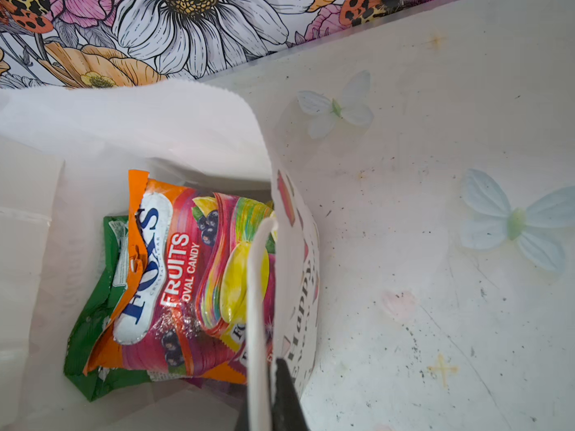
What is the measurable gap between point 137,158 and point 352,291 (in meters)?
0.25

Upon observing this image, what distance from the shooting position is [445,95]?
1.156 feet

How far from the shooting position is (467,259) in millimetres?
297

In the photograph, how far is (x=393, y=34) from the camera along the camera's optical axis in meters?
0.40

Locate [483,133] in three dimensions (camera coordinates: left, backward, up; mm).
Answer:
(-220, -328, 87)

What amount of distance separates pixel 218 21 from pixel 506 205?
0.45 meters

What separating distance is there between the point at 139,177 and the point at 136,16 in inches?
14.15

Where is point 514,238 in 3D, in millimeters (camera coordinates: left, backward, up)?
(-226, -291, -22)

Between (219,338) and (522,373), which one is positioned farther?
(522,373)

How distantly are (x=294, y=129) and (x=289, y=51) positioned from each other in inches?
5.75

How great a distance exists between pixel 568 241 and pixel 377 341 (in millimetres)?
200

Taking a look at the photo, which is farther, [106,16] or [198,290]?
[106,16]

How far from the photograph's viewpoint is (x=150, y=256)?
17.5 cm

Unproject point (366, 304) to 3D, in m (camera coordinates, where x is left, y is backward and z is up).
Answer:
(-0.087, -0.312, -0.093)

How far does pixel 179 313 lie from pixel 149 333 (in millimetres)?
21

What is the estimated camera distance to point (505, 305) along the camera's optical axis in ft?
0.91

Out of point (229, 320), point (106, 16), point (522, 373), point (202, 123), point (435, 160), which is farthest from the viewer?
point (106, 16)

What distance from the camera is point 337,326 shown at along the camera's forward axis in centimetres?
31.4

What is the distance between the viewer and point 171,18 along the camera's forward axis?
0.41m

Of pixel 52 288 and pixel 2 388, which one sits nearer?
pixel 2 388

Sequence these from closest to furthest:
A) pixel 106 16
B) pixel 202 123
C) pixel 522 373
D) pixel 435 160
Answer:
pixel 202 123 < pixel 522 373 < pixel 435 160 < pixel 106 16

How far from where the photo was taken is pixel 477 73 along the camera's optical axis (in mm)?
348

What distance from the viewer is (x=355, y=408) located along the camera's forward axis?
0.29 meters
